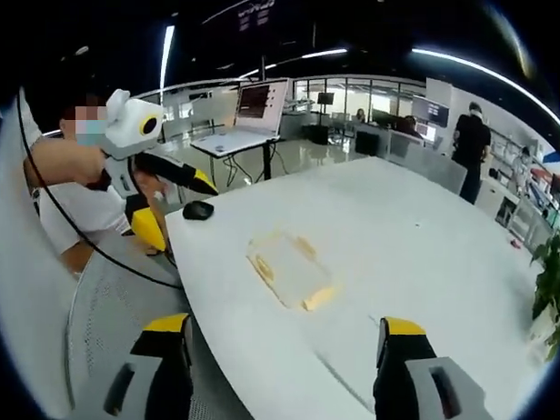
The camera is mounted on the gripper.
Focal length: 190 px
1. Find the distance between the large white oval table at <426, 248> and the camera.
roughly 14.9 inches
2. Work out how far the spot at pixel <323, 193> is from the camera's viewpoint.
roughly 24.4 inches
3. Please determine how far apart the black computer mouse at <197, 211> and the large white oval table at <426, 248> are.
roughly 24.4 inches
4. For this image, determine the depth of the black computer mouse at <197, 211>.
roughly 19.4 inches
5. how far the spot at pixel <327, 213> from the spot at pixel <308, 99>
roughly 224.1 inches
6. Depth reading at the spot at pixel <286, 375>?
roughly 7.1 inches
7. Which is farther out, the spot at pixel <359, 363> or the spot at pixel <308, 99>?
the spot at pixel <308, 99>
